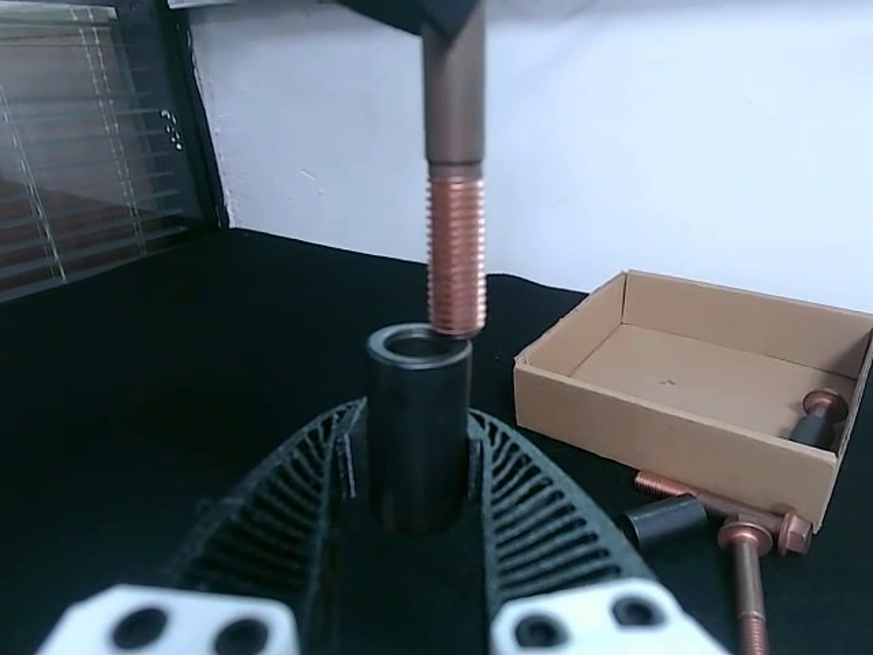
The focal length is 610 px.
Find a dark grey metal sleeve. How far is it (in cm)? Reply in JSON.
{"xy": [416, 367], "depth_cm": 10.1}
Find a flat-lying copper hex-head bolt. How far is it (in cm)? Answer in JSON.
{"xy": [793, 531], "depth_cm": 24.9}
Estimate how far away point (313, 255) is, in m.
0.64
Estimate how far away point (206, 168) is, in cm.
72.0
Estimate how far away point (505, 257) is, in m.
0.54
